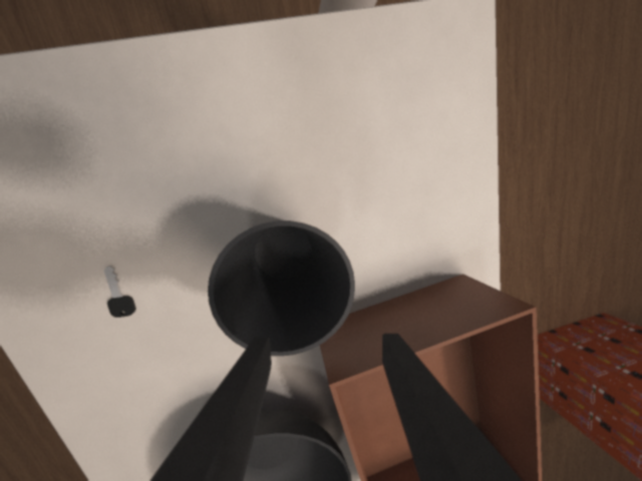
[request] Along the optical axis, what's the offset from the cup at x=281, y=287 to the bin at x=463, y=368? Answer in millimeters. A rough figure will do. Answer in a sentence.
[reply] The depth of the bin at x=463, y=368 exceeds that of the cup at x=281, y=287 by 81 millimetres.
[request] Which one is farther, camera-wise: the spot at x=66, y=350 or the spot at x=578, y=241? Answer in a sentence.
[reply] Of the pair the spot at x=66, y=350 and the spot at x=578, y=241, the one farther out is the spot at x=578, y=241.
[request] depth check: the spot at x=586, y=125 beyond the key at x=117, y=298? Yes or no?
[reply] Yes.
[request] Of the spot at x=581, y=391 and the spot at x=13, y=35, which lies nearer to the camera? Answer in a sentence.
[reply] The spot at x=581, y=391 and the spot at x=13, y=35 differ in depth, and the closer of them is the spot at x=13, y=35.
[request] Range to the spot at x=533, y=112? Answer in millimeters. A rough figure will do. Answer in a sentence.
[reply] The estimated depth of the spot at x=533, y=112 from the camera is 1068 millimetres.
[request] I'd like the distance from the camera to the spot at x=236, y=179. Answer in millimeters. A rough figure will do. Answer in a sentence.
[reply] As far as I can tell, the spot at x=236, y=179 is 204 millimetres from the camera.
